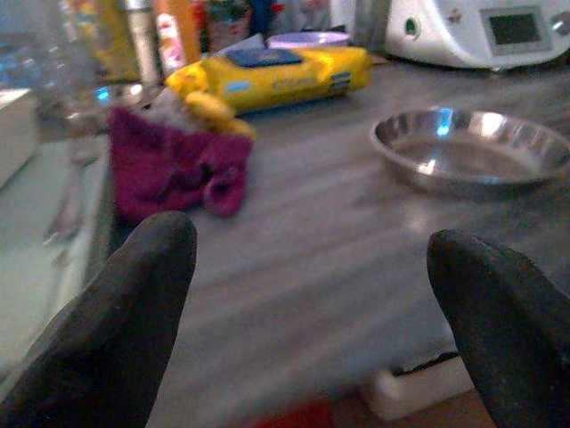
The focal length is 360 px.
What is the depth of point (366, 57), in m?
0.461
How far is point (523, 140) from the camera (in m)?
0.300
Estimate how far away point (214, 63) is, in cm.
40.1
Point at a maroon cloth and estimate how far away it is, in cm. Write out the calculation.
Position in the image: (166, 169)
Edge pixels: (112, 162), (246, 182)
Span in the image = sqrt((246 - 112)**2 + (182 - 162)**2) = 135 px
Actual span ~ 10.1 cm
Distance = focal length * actual span / span in the image = 360 * 10.1 / 135 = 26.9 cm
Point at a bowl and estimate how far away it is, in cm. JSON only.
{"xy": [448, 151], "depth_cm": 30.9}
